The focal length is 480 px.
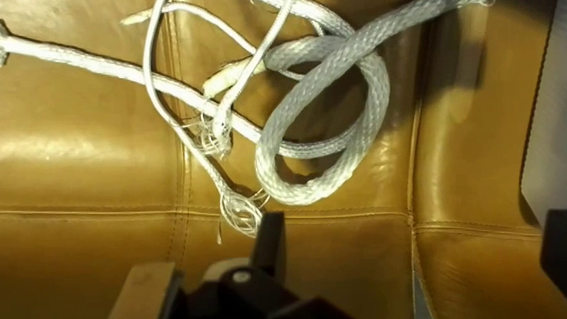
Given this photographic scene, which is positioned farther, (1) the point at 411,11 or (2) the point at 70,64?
(2) the point at 70,64

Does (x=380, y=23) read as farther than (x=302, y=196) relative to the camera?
No

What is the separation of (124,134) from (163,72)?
6.8cm

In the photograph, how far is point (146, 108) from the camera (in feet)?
1.388

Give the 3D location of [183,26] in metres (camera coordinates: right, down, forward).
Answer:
(-0.079, -0.107, 0.397)

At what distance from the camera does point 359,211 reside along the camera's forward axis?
16.55 inches

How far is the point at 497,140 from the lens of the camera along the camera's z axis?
0.407 meters

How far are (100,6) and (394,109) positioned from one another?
0.249m

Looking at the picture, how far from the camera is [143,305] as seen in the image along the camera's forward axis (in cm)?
10.6

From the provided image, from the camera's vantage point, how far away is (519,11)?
0.367 metres

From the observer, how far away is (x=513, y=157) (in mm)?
412

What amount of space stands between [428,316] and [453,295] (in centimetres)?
3.1

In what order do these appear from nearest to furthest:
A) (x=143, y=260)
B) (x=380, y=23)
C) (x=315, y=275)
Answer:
(x=380, y=23), (x=315, y=275), (x=143, y=260)

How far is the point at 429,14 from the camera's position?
1.181 ft

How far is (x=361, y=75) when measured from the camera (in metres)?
0.391

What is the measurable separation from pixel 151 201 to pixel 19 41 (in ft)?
0.539

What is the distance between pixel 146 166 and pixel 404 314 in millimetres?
257

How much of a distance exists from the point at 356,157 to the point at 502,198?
0.148 metres

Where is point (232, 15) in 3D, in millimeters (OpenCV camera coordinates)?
(-40, -114, 390)

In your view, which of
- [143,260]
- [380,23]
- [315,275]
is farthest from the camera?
[143,260]

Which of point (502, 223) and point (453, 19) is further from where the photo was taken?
point (502, 223)

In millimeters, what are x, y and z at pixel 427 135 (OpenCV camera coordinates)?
(127, -22, 409)

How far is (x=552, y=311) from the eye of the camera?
363mm
